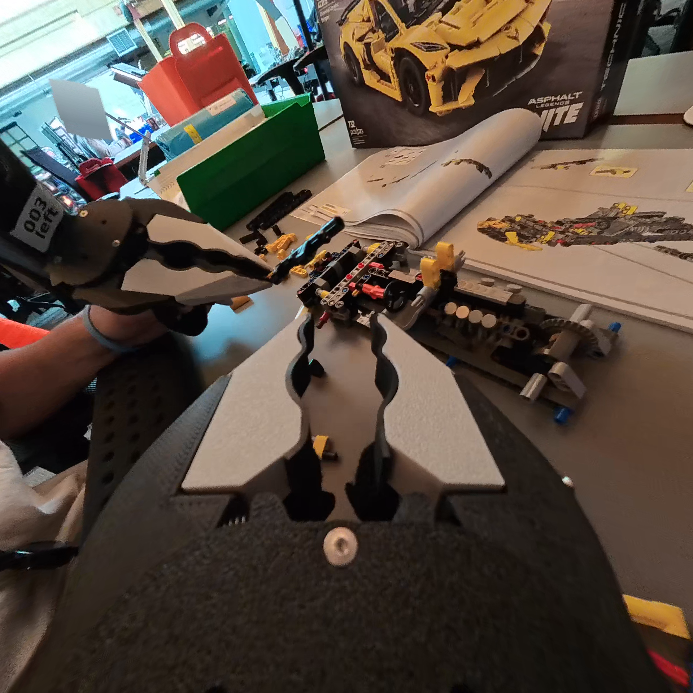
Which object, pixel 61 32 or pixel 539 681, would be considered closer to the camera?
pixel 539 681

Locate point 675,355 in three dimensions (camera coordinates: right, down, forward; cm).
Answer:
(17.4, 0.5, 15.4)

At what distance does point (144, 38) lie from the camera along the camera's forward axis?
4419 mm

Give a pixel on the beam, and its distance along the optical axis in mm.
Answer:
[311,243], 159 mm

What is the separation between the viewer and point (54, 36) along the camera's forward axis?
3979 millimetres

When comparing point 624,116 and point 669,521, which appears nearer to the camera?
point 669,521

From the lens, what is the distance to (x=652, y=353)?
159 mm

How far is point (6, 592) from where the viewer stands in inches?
6.97

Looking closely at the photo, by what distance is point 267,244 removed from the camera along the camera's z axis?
0.426 m

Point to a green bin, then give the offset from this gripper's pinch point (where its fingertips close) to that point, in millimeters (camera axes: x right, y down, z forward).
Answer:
(255, 165), offset (-157, -299, 351)

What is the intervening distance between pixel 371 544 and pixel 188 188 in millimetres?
557

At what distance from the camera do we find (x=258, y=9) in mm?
4131

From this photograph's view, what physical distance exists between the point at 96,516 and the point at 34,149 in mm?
3602

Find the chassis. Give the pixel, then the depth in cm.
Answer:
[450, 307], 18.0 cm

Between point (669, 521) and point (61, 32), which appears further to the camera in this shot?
point (61, 32)

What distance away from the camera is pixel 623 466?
0.438 feet

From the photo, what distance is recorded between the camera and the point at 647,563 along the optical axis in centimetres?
11.3

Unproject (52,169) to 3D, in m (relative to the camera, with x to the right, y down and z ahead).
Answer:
(-2.361, -1.423, 2.333)

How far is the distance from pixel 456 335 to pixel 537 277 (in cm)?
8.3

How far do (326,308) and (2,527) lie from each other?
10.38 inches
